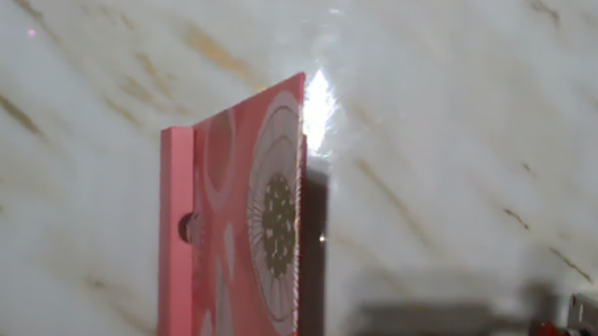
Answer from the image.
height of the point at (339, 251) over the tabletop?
Approx. 0.0 cm.

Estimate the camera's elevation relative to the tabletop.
Approx. 43.5 cm.

